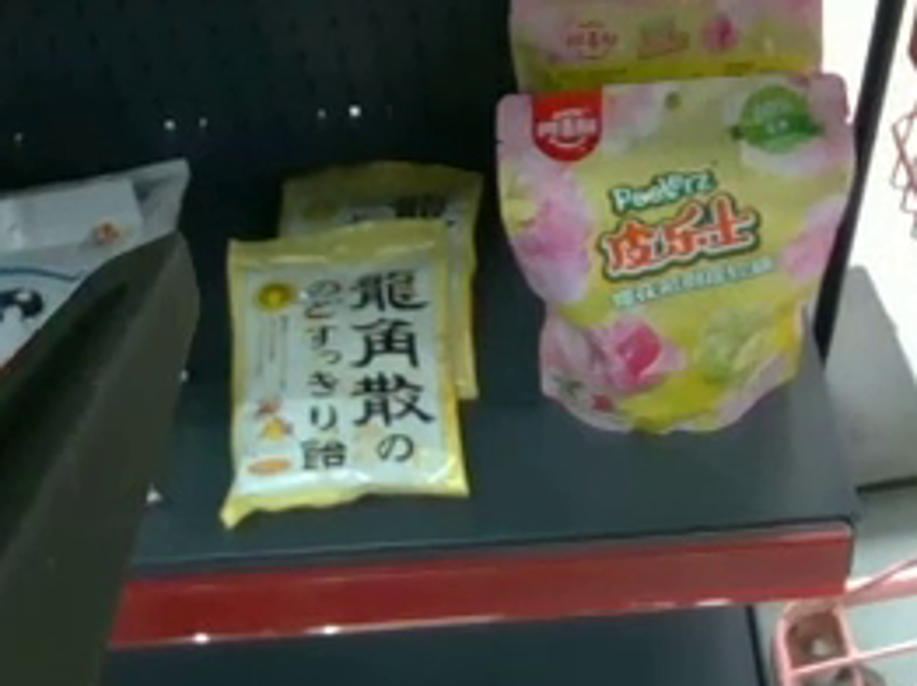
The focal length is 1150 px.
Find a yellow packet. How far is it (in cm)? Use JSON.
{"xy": [341, 295], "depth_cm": 67.3}
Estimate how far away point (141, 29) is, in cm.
70.1
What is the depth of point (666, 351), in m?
0.60
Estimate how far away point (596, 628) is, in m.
1.01
